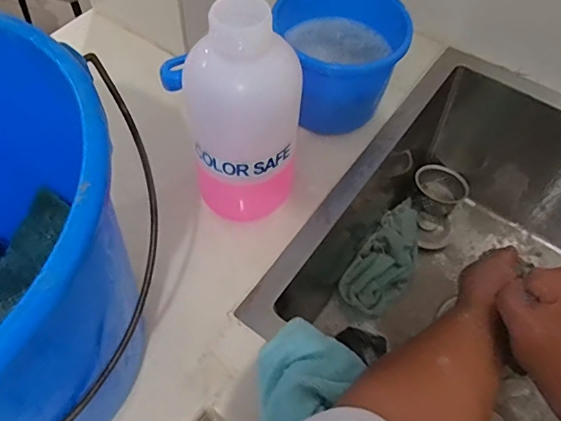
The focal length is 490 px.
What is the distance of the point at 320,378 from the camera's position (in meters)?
0.399

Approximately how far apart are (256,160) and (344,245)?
309 millimetres

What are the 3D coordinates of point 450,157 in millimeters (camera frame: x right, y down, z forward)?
(271, -86, 805)

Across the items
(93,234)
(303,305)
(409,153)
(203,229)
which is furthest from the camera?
(409,153)

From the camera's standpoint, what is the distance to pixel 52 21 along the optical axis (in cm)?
199.2

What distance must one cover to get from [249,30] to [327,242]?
39.1 centimetres

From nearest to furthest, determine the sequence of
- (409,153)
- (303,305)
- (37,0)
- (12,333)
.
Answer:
(12,333)
(303,305)
(409,153)
(37,0)

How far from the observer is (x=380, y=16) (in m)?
0.527

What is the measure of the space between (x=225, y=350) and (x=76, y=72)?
0.900 feet

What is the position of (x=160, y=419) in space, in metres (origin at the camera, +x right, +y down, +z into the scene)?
(-0.097, 0.168, 0.404)

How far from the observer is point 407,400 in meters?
0.340

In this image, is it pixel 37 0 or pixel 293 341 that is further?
pixel 37 0

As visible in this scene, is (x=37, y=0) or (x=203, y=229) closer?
(x=203, y=229)

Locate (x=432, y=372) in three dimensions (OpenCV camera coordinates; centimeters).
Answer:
(10.7, 11.4, 36.5)

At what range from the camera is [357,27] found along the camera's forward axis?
21.61 inches

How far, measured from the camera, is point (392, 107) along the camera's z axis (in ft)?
1.921

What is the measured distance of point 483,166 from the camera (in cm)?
77.4

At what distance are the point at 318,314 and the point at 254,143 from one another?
34.2 cm

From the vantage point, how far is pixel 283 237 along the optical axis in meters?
0.489

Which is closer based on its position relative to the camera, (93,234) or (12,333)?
(12,333)

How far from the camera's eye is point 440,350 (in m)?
0.387

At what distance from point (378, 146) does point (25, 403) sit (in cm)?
41.8

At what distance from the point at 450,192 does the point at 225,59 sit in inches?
20.22
